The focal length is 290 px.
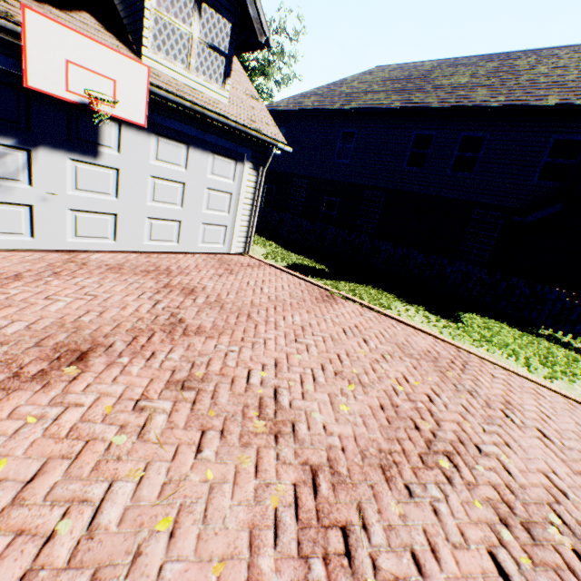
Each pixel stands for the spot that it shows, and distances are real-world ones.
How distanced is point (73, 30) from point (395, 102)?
13552 millimetres

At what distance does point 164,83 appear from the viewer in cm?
600

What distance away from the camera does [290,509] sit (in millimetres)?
2121

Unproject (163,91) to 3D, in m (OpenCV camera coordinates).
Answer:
(-2.58, -4.06, 5.92)

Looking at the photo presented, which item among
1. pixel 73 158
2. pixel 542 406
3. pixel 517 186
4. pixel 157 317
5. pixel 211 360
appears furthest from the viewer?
pixel 517 186

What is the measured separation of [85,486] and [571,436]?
18.6ft

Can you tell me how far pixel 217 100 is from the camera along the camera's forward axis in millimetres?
7203

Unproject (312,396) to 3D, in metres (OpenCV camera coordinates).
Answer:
(0.26, 1.25, 3.43)

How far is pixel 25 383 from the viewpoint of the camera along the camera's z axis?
263 centimetres

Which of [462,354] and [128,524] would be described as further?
[462,354]

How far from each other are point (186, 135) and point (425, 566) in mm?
8070

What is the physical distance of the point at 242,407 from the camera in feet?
9.80

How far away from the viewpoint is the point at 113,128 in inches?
226

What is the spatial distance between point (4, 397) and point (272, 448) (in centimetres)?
231

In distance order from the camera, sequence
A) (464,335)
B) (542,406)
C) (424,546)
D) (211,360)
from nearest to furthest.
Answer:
(424,546), (211,360), (542,406), (464,335)

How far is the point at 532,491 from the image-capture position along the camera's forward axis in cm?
287

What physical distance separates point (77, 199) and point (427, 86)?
1612 centimetres

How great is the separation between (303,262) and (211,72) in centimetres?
587

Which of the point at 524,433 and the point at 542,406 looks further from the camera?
the point at 542,406

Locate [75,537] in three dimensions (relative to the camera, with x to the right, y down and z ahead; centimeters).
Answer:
(-124, 143, 168)

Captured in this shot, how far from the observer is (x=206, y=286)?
19.7 ft

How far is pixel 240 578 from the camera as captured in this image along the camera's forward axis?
5.52ft

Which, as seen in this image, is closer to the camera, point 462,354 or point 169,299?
point 169,299
